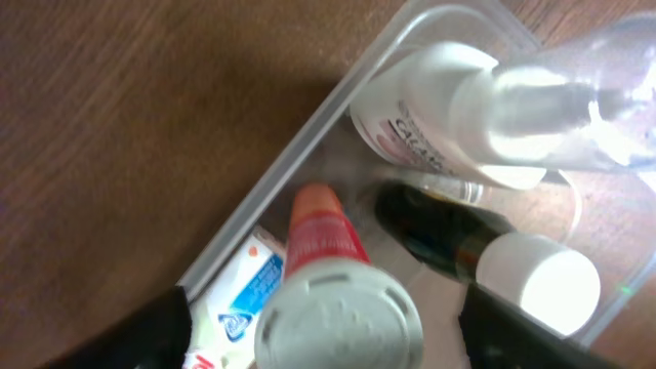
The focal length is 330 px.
is the white cap left of the jaws no
How far laterally do the gripper fingers have to travel to be aligned with the orange tube? Use a full sentence. Compared with the fingertips, the orange tube sits off to the side by 2 millimeters to the left.
wrist camera: gripper needs up or down to point at the orange tube? Use a full sentence. To be aimed dead at the orange tube, I should move in my camera view up.
How far ahead of your fingertips is the orange tube, counting only the way the gripper faces? Use a full sentence. Along the gripper's pointing direction, the orange tube lies ahead of the fingertips by 15 millimeters.
